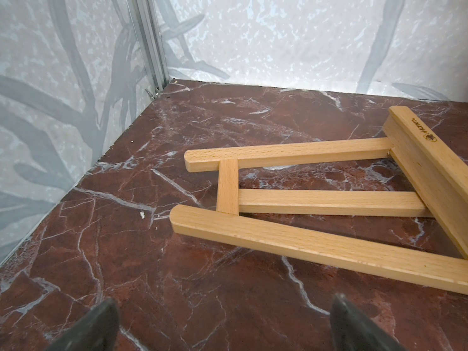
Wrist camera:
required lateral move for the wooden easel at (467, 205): right
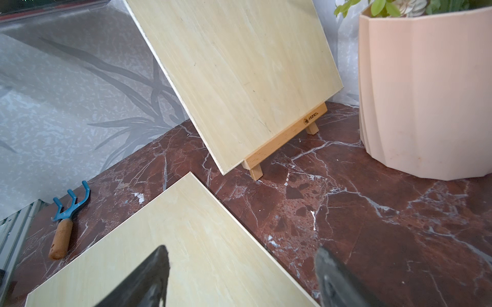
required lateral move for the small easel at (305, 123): right
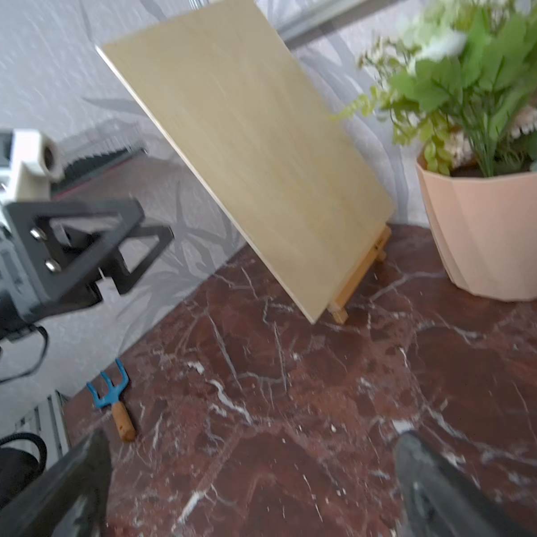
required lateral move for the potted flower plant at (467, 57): right
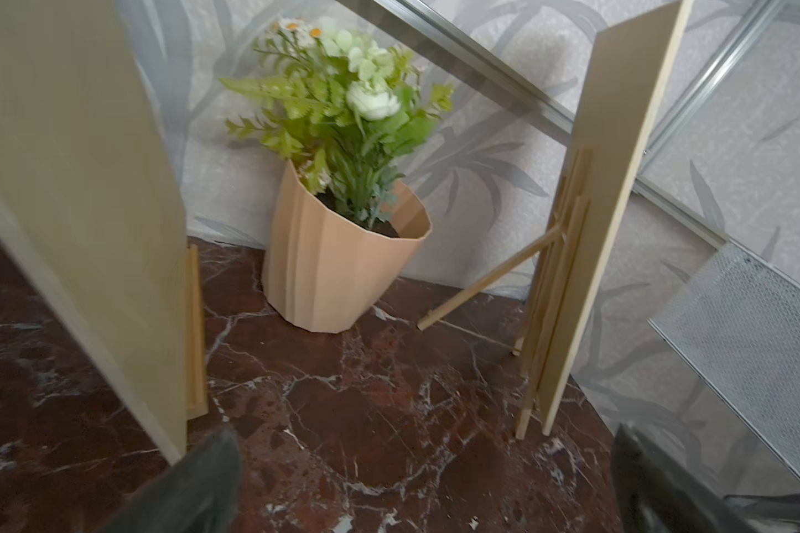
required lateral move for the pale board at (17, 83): left
